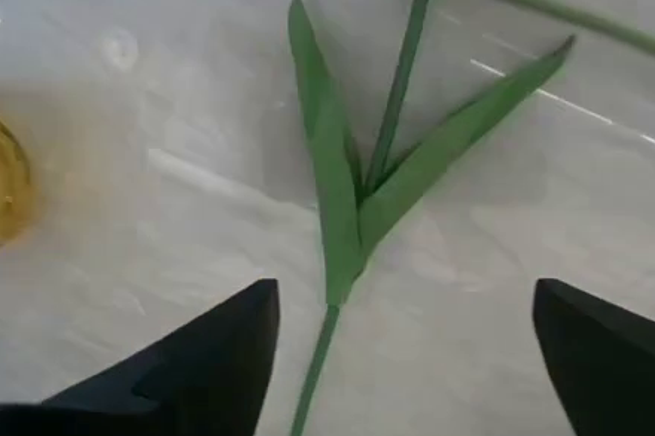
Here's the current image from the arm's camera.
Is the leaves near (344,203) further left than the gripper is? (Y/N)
Y

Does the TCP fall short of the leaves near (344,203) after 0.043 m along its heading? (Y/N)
Y

